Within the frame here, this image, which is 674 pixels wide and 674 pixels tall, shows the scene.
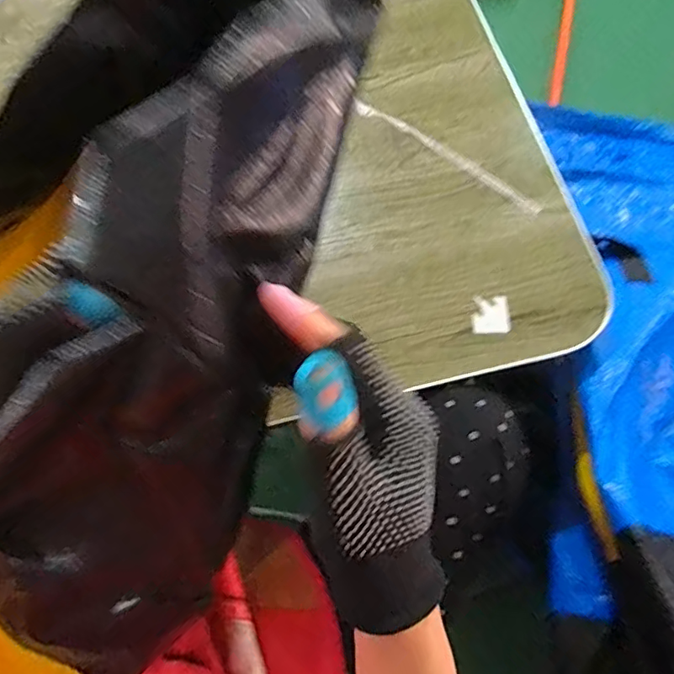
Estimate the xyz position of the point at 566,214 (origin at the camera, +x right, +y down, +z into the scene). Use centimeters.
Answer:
(21.5, -11.6, 48.7)

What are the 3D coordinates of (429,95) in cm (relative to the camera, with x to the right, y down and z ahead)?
(9.8, -25.6, 55.1)

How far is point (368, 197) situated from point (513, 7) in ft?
3.274

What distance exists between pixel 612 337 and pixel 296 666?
1.226ft

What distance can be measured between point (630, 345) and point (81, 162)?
45.4 centimetres

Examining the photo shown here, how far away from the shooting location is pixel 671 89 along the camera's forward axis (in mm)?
1050

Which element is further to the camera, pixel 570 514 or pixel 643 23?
pixel 643 23

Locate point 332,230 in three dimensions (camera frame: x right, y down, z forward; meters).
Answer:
(-0.003, -0.099, 0.496)

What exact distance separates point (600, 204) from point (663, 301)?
0.500 feet

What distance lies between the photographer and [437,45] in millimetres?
576

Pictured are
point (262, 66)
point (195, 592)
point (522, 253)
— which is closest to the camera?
point (262, 66)

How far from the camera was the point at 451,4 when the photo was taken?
0.600 meters

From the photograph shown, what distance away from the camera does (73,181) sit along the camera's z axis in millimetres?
208

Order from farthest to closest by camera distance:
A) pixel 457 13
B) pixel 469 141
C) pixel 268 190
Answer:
pixel 457 13, pixel 469 141, pixel 268 190

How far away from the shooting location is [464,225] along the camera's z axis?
491 millimetres

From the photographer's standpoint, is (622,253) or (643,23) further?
(643,23)

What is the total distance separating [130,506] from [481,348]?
29.2 centimetres

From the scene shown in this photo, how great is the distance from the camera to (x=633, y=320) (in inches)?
19.38

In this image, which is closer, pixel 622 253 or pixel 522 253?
pixel 522 253

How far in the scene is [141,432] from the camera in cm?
26.0

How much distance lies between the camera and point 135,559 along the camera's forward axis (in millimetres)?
287

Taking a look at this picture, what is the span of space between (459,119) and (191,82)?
1.328ft

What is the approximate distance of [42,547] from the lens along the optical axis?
291mm
